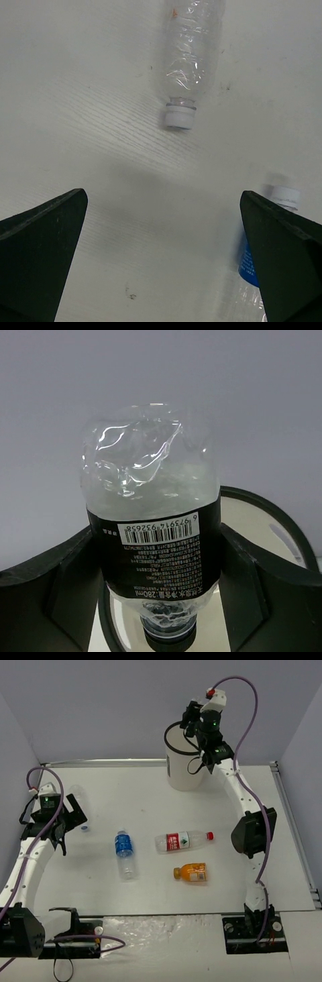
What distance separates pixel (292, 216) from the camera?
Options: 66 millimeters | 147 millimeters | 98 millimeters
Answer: 98 millimeters
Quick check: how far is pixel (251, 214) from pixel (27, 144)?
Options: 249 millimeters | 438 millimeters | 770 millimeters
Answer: 249 millimeters
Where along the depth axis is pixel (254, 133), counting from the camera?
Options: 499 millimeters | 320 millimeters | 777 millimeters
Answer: 320 millimeters
